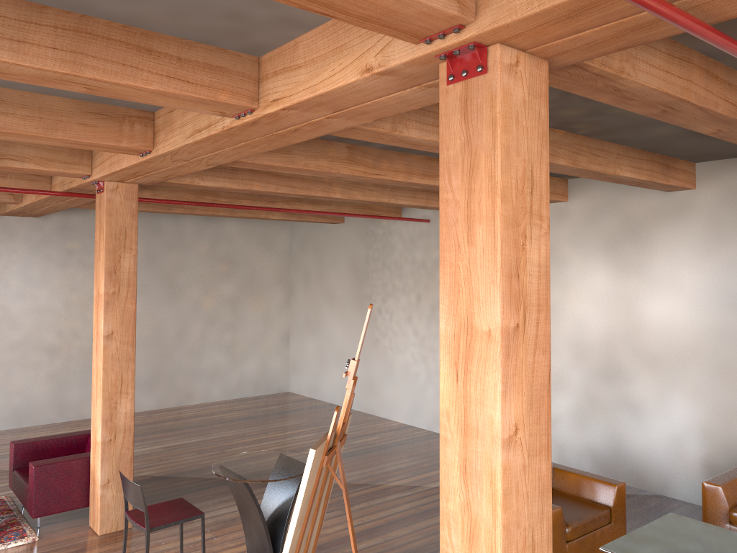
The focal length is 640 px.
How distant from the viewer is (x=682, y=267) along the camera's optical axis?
6.47 meters

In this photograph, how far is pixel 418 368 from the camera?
371 inches

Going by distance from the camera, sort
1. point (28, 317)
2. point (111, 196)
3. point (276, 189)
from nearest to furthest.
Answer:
point (111, 196) → point (276, 189) → point (28, 317)

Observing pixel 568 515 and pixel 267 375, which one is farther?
pixel 267 375

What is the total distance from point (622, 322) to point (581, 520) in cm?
271

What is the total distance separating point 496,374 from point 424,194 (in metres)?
6.02

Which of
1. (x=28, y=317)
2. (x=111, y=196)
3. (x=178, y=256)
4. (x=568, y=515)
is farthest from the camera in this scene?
(x=178, y=256)

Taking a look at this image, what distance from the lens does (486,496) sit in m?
2.19

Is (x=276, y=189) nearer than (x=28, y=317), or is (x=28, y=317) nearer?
(x=276, y=189)

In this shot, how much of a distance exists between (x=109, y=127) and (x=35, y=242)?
20.4ft

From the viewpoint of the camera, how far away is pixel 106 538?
5.46m

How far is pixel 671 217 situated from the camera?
6.57m

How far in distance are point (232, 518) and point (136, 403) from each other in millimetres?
5115

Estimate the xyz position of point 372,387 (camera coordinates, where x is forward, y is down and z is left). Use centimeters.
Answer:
(1025, 225, -6)

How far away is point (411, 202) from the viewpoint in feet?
26.0

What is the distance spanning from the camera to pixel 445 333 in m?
2.37

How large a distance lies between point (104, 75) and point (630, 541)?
409 cm

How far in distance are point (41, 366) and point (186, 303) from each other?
95.1 inches

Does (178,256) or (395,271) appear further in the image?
(178,256)

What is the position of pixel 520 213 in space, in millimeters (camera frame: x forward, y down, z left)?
(2254, -118, -538)

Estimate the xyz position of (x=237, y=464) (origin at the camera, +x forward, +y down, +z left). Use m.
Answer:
(4.54, 1.54, 0.93)

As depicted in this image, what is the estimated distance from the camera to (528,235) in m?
2.28

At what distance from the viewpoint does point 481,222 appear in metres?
2.24
